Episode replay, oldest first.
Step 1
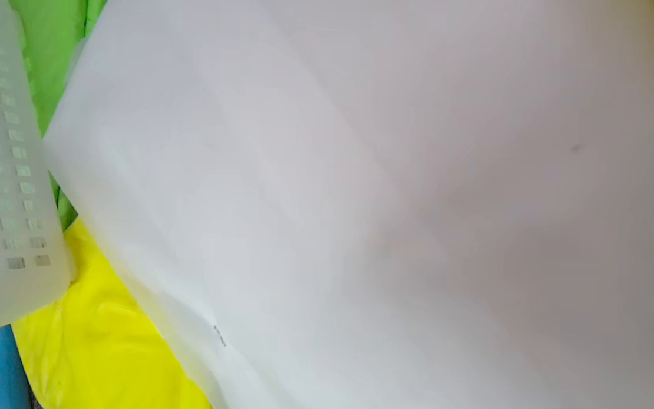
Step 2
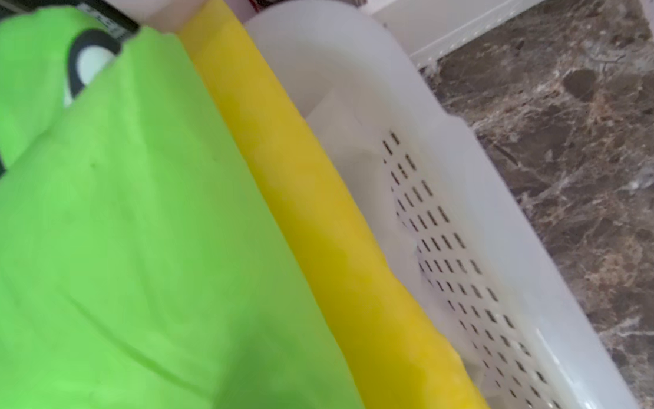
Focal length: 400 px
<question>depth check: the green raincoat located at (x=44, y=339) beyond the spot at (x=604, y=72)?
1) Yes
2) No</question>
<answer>2</answer>
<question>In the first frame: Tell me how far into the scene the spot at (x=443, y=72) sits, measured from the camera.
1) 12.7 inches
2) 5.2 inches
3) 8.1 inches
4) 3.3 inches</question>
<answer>2</answer>
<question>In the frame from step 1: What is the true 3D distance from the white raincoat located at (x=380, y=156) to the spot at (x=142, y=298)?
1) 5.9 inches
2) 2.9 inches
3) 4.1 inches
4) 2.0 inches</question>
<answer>1</answer>
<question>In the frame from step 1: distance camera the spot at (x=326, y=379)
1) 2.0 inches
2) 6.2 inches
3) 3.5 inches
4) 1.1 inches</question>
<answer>2</answer>
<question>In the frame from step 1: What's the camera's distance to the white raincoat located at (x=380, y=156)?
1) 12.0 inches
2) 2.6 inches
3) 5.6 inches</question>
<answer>3</answer>
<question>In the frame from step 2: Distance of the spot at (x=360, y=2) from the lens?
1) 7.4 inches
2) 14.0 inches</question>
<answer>1</answer>
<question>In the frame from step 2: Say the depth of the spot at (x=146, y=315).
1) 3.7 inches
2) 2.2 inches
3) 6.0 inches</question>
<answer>1</answer>
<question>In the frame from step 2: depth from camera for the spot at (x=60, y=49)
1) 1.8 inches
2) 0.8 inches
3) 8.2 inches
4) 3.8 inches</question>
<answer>4</answer>
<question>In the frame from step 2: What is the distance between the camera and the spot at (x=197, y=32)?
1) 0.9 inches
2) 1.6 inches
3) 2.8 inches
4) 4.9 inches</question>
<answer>4</answer>
